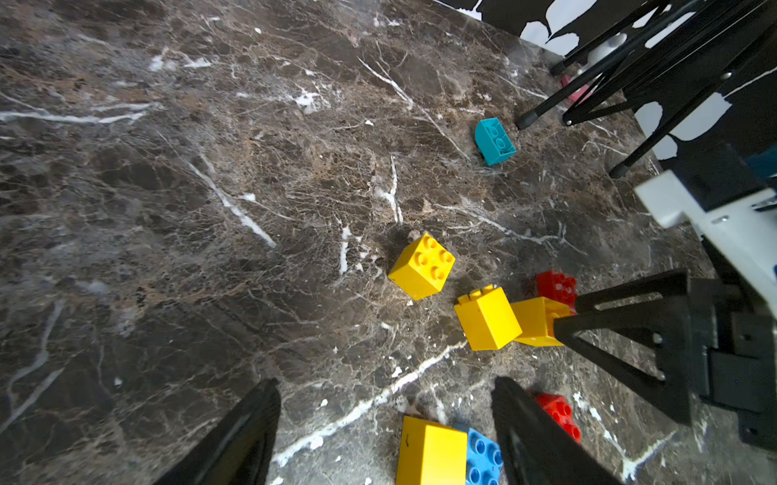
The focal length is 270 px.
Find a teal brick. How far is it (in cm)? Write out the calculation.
Pixel: (494, 141)
Endpoints: (480, 121), (504, 161)
Size in the image = sqrt((504 - 480)^2 + (161 - 121)^2) = 47 px
Actual size: about 5.3 cm
Depth = focal length * actual size / size in the image = 270 * 5.3 / 47 = 30.4 cm
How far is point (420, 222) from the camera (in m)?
0.265
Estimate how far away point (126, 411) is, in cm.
14.4
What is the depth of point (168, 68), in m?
0.219
